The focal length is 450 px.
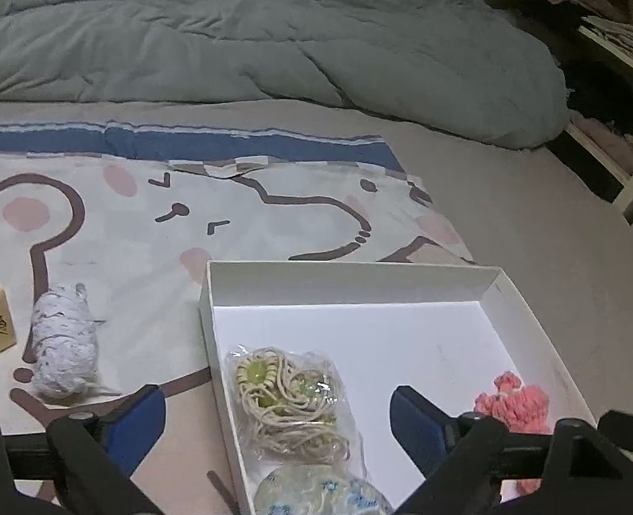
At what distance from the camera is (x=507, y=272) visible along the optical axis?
1.905 feet

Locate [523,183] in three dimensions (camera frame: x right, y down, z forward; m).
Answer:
(0.421, -0.153, 0.843)

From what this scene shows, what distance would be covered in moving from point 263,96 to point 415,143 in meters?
0.276

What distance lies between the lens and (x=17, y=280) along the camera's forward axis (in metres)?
0.295

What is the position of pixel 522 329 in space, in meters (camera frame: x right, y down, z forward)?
(0.212, 0.070, 0.427)

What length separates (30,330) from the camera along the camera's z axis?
0.274 metres

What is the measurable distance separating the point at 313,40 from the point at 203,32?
0.185 meters

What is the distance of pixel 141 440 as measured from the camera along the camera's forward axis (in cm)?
10.7

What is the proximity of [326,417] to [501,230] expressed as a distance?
0.490m

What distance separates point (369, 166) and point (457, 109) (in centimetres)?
39.9

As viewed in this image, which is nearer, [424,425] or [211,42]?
[424,425]

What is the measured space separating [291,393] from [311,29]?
2.041 ft

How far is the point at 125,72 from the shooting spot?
55.2 centimetres

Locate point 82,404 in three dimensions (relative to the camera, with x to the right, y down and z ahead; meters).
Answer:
(-0.151, 0.095, 0.255)

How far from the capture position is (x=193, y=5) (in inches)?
24.74

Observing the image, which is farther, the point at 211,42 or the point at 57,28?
the point at 211,42

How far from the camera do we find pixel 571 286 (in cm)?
62.7

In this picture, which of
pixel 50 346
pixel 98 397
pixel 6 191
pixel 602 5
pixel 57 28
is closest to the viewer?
pixel 50 346

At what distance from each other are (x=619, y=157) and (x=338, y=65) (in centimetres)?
80.0

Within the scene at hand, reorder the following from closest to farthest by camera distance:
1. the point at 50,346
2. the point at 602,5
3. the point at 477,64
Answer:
the point at 50,346, the point at 477,64, the point at 602,5

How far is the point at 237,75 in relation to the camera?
644 mm

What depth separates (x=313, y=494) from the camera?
242mm

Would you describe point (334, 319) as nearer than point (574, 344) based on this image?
Yes
